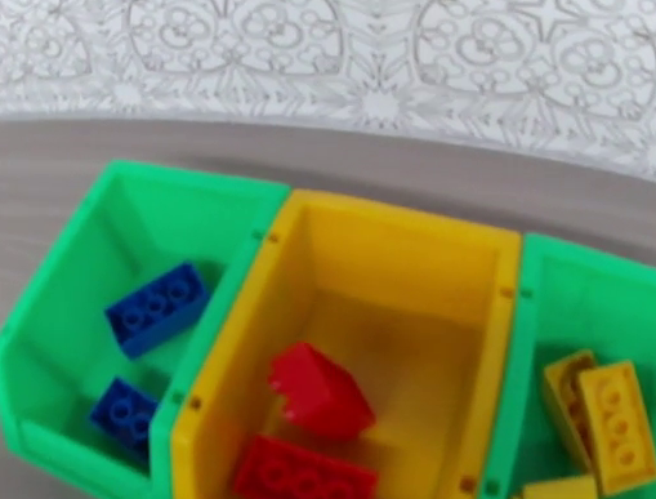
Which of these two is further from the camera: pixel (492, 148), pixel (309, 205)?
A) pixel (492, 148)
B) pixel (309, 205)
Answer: A)
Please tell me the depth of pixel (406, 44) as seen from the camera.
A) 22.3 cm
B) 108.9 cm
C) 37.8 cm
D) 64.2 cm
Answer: C)
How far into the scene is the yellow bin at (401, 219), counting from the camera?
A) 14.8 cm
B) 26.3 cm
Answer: B)
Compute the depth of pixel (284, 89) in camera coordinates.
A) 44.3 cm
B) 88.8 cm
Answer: A)
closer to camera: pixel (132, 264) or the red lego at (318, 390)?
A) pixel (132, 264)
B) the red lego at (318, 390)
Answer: B)
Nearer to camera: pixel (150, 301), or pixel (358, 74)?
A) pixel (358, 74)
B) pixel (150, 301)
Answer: B)
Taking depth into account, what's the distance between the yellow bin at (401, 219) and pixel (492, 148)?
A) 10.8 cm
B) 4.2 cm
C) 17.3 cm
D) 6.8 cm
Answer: C)
